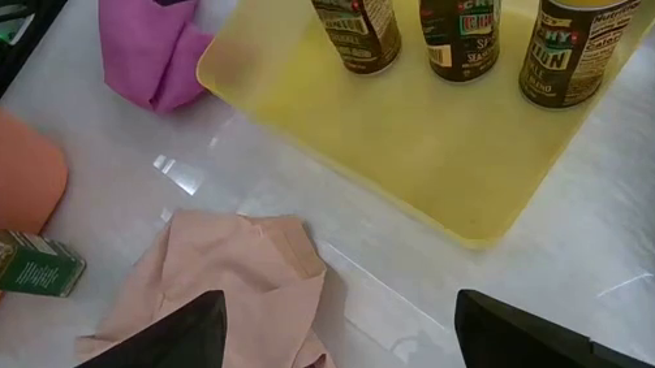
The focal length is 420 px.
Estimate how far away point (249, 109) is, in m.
0.378
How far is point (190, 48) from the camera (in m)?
0.364
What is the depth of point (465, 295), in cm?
10.1
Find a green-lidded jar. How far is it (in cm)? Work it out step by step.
Pixel: (18, 262)
Edges: (2, 290), (12, 231)
Size in the image = sqrt((12 - 2)^2 + (290 - 231)^2) = 60 px
Physical size ≈ 5.0 cm
Depth = focal length * physical size / size in the image = 420 * 5.0 / 60 = 35.0 cm
